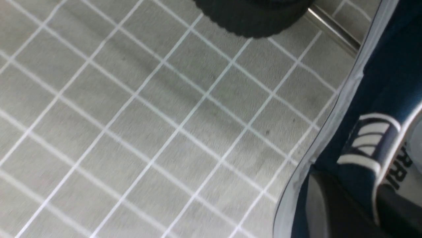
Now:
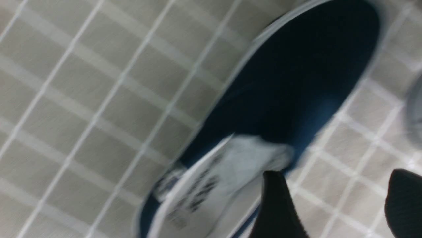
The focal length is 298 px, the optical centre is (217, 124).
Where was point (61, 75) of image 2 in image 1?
[37, 129]
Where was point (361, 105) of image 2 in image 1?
hidden
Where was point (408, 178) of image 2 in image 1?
on the gripper
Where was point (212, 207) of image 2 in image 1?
out of view
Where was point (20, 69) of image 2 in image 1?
out of view
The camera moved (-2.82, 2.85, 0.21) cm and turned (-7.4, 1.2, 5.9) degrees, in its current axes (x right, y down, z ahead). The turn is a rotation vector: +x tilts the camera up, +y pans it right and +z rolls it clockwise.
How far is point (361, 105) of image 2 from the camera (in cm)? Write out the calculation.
Same point in image 1: hidden, so can't triangulate
Depth ≈ 28.3 cm
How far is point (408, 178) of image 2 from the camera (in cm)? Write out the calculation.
Same point in image 1: it moves with the camera, so can't triangulate
Depth ≈ 9.6 cm
